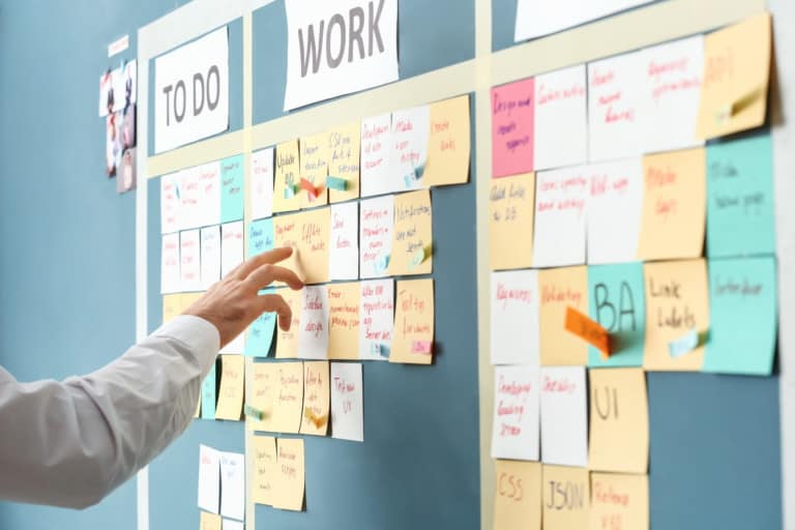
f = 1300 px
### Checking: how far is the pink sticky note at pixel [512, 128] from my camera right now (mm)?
It's about 1007 mm away.

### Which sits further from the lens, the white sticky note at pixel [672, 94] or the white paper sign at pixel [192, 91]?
The more distant is the white paper sign.

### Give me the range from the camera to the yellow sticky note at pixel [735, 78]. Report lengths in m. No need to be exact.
It's roughly 0.87 m from the lens.

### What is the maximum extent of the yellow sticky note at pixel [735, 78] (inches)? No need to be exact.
Best guess, 3 in.

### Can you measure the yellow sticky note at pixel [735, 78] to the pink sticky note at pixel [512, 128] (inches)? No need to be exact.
About 8 in.

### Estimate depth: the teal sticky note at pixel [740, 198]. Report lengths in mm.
The teal sticky note at pixel [740, 198] sits about 869 mm away.

